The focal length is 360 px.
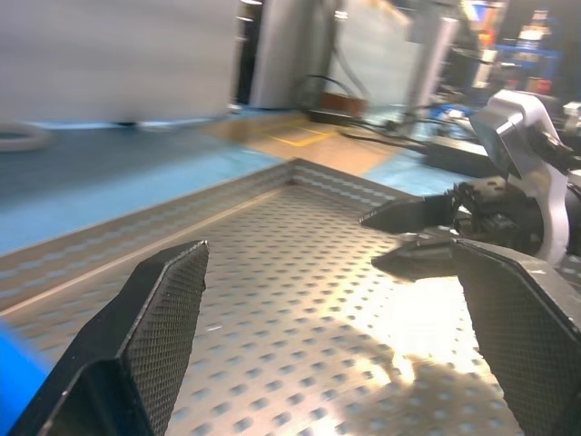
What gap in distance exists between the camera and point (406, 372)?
0.752 feet

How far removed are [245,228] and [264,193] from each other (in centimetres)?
9.6

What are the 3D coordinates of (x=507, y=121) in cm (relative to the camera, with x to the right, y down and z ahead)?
(12.8, -5.8, 21.0)

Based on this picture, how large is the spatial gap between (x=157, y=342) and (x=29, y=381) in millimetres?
97

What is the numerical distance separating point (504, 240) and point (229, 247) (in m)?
0.225

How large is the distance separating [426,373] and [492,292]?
6.81 inches

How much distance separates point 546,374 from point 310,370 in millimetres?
173

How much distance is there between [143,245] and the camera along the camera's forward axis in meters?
0.307

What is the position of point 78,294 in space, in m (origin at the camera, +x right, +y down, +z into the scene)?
(-0.150, 0.054, 0.249)

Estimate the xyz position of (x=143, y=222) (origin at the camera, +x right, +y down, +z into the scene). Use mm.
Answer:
(-126, 3, 303)

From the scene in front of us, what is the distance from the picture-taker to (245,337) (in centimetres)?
23.9

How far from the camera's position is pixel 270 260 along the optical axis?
331 mm

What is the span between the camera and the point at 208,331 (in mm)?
239

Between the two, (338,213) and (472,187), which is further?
(338,213)

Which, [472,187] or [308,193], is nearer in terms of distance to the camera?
[472,187]

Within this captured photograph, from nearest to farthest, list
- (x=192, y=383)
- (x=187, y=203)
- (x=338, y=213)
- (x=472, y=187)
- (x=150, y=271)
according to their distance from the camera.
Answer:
1. (x=150, y=271)
2. (x=192, y=383)
3. (x=472, y=187)
4. (x=187, y=203)
5. (x=338, y=213)

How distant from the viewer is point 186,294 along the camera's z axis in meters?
0.088

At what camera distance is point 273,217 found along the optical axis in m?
0.412

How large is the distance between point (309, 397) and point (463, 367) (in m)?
0.113

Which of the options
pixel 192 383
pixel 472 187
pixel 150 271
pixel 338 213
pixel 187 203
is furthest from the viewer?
pixel 338 213

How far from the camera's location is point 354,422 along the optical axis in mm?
191

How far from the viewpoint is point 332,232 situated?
401 millimetres

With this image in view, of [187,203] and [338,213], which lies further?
[338,213]
